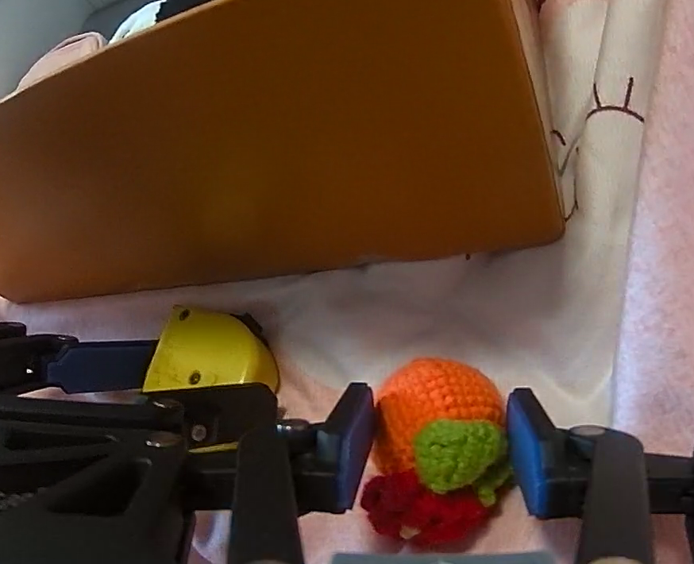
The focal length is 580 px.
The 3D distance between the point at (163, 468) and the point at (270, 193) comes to 11.2 centimetres.
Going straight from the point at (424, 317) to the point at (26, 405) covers 12.8 centimetres.
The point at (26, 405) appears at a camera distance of 13.3 centimetres.
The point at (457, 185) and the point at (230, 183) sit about 6.8 centimetres from each other.
